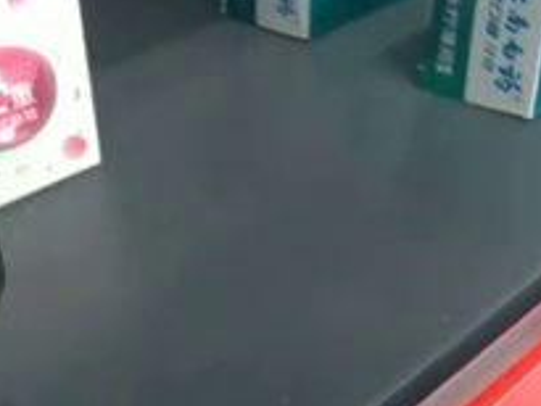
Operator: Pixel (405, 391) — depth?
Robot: around 20.3 centimeters
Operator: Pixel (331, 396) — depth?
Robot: around 20.1 centimeters
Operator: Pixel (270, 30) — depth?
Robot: around 33.0 centimeters
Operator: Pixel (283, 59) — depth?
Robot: around 31.7 centimeters
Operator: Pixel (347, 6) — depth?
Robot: around 34.0 centimeters
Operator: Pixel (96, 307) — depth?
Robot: around 22.0 centimeters
